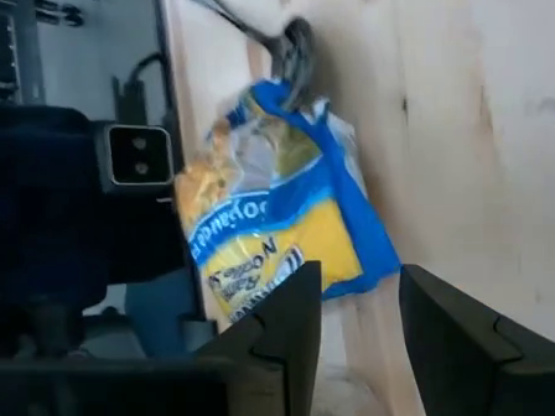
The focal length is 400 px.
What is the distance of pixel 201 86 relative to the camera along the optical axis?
29.0cm

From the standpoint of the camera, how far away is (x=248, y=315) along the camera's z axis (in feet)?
0.244

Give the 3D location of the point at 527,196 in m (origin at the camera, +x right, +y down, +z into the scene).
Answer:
(0.082, -0.004, 0.124)

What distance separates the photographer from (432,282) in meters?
0.086

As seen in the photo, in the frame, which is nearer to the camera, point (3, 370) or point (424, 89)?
point (3, 370)

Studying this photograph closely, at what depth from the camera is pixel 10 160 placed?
68.9cm

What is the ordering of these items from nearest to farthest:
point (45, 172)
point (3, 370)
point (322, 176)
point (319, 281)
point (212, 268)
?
point (3, 370) < point (319, 281) < point (322, 176) < point (212, 268) < point (45, 172)

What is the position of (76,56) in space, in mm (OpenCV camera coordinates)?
(-1302, -990, 2790)

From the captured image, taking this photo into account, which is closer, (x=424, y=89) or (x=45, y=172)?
(x=424, y=89)

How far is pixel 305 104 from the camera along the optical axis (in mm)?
159

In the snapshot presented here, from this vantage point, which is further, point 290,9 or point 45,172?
point 45,172

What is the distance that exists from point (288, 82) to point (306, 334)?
12.3cm

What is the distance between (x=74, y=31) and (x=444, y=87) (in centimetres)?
319.4

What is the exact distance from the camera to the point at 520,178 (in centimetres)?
12.5

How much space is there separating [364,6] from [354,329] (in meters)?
0.147

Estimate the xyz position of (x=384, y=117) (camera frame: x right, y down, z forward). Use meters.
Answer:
(0.046, -0.039, 0.168)

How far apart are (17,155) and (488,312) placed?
0.777 meters

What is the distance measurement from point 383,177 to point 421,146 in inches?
0.89

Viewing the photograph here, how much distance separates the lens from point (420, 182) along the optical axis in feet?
0.512

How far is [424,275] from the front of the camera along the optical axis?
91 millimetres

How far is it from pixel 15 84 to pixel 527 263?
328.5 centimetres

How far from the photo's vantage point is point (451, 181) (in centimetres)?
14.5

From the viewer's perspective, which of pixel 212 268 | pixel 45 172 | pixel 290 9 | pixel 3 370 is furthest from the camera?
pixel 45 172
